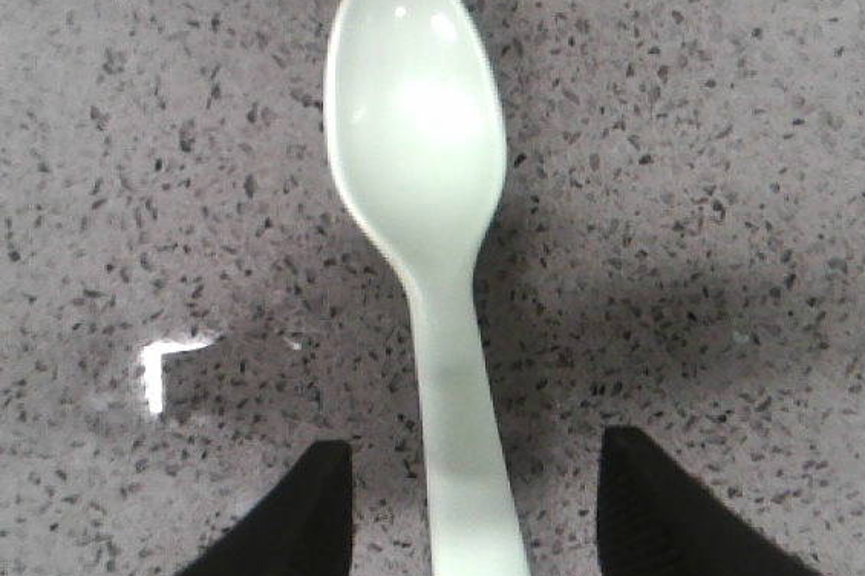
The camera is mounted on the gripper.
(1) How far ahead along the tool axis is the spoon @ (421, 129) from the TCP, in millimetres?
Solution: About 38 mm
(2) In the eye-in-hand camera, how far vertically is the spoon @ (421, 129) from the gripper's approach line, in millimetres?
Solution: Up by 50 mm
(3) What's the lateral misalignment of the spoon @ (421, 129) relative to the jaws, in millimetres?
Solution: Left by 9 mm
